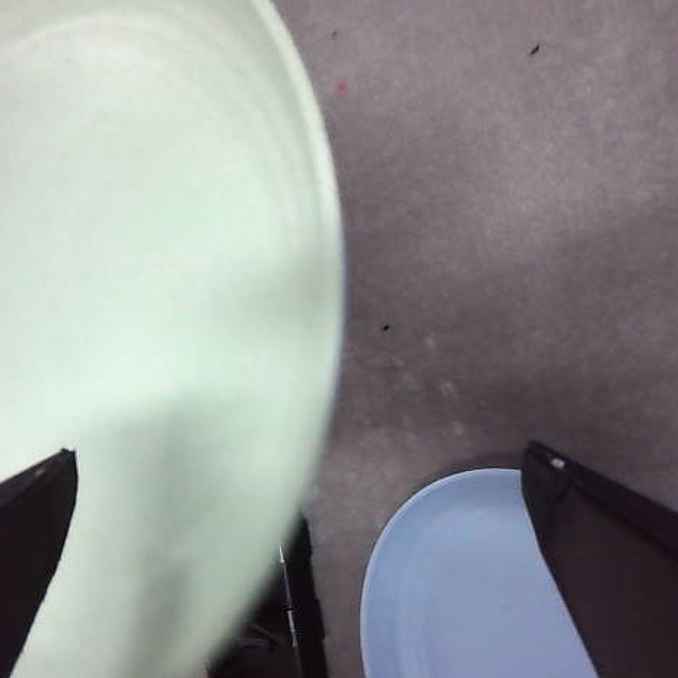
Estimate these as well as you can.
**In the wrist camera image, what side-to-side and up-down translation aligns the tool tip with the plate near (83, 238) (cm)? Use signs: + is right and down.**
(-6.1, -3.2)

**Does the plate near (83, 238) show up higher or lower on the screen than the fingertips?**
higher

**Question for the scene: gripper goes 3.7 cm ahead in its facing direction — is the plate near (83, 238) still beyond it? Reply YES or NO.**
YES

